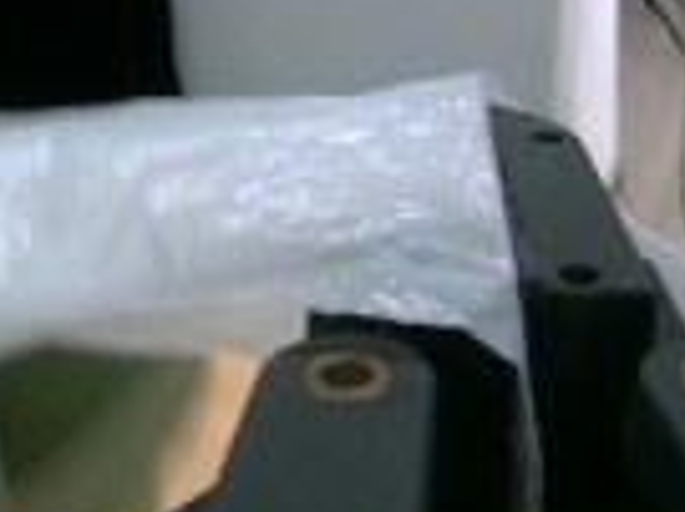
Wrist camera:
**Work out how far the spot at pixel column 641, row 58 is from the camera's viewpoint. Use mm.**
3907 mm.

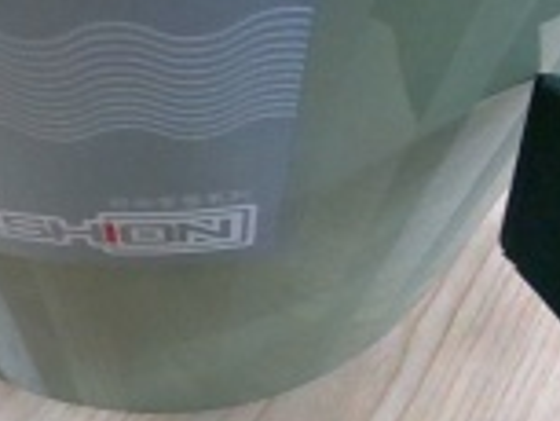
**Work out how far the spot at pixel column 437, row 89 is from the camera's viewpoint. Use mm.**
98 mm.

